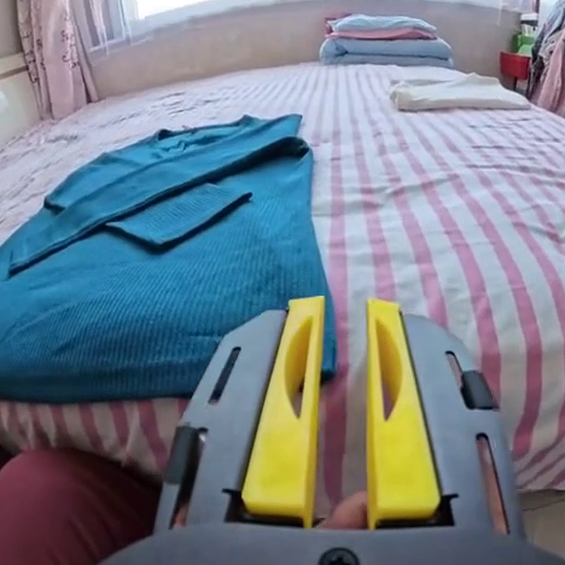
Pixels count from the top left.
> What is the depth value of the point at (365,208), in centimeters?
Close to 51 centimeters.
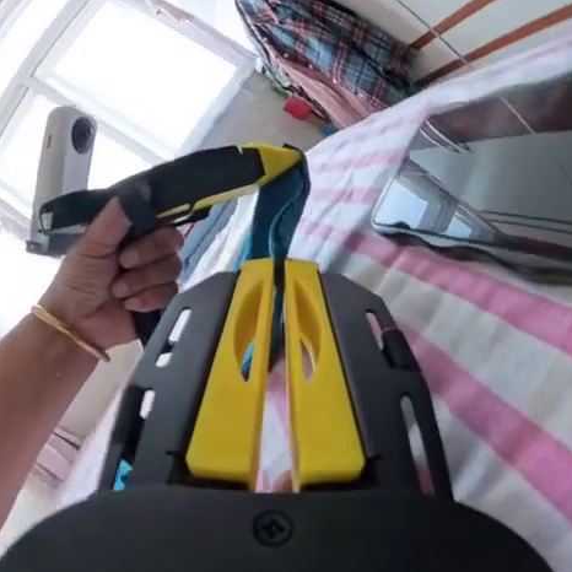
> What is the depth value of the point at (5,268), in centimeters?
Close to 282 centimeters.
